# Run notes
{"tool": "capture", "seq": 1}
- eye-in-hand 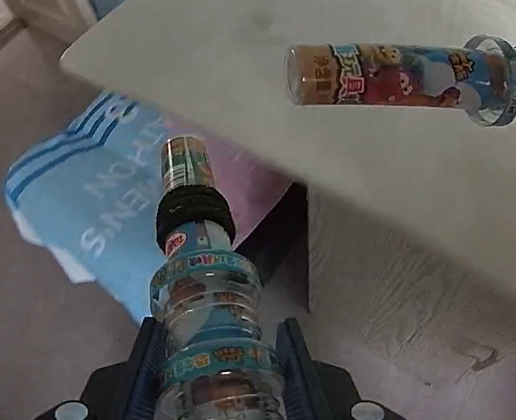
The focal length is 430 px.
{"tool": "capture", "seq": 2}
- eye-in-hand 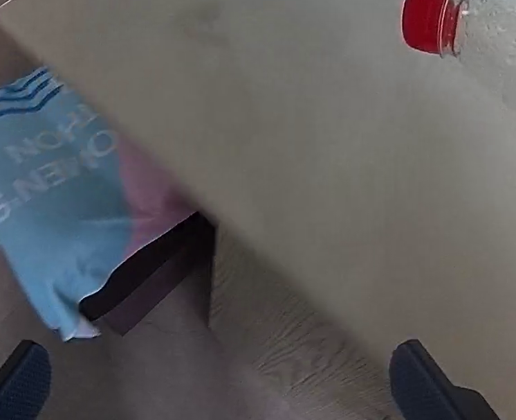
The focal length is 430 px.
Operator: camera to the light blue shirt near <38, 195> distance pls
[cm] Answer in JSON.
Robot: {"value_cm": 52.3}
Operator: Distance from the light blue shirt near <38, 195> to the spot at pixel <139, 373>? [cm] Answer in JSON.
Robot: {"value_cm": 47.0}
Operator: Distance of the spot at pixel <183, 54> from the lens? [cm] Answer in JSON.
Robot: {"value_cm": 27.8}
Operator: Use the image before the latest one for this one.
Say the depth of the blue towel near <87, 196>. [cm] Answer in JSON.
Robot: {"value_cm": 62.0}
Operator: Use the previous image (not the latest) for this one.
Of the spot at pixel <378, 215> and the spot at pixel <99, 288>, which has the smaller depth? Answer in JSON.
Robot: {"value": "spot at pixel <378, 215>"}
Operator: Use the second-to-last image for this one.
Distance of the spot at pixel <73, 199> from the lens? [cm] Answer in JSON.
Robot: {"value_cm": 61.7}
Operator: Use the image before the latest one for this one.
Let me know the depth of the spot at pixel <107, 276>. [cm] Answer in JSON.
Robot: {"value_cm": 56.6}
